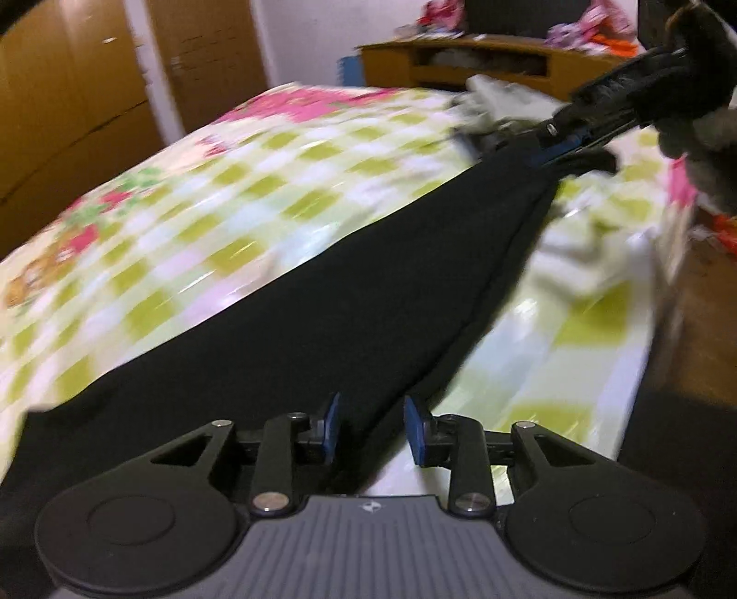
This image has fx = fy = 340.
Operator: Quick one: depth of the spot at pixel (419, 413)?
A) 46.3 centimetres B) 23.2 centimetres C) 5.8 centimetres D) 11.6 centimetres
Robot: D
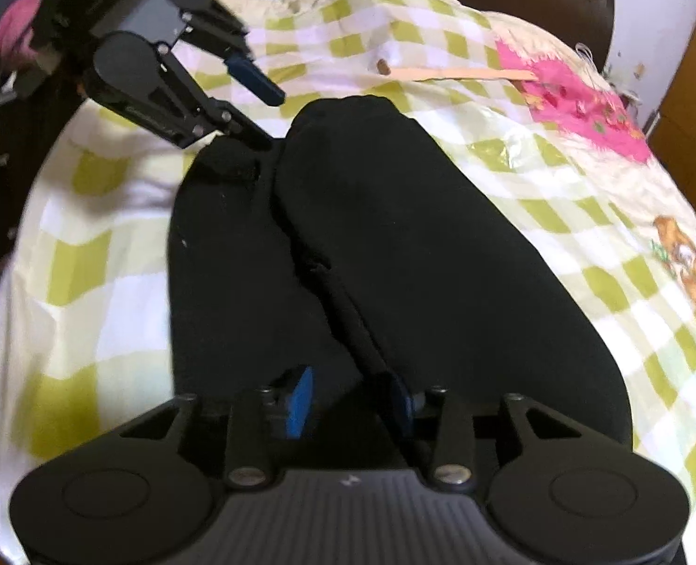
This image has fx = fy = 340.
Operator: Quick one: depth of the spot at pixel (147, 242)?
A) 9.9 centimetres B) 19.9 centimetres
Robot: B
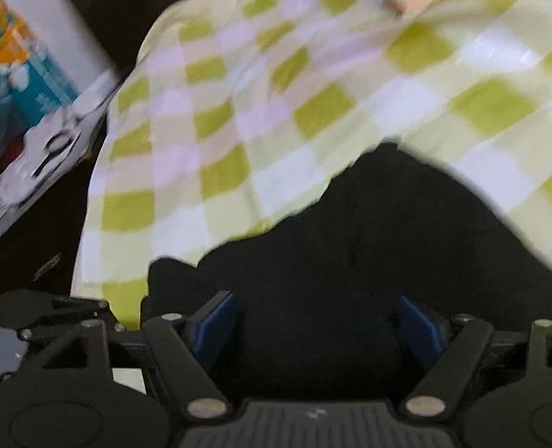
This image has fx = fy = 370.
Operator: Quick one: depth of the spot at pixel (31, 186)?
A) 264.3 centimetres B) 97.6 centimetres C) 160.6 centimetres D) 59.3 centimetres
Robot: D
